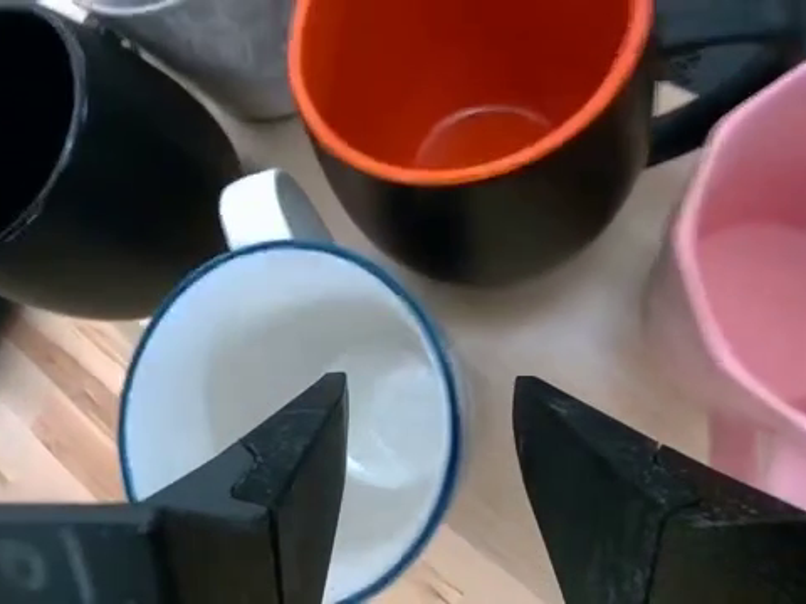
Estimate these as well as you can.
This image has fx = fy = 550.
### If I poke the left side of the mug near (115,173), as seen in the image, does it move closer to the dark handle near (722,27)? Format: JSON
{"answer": "yes"}

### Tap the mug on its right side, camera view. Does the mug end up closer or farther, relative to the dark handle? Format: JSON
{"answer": "farther"}

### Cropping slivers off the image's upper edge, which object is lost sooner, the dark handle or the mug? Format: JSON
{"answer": "the dark handle"}

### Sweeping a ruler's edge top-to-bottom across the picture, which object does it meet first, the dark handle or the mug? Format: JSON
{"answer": "the dark handle"}

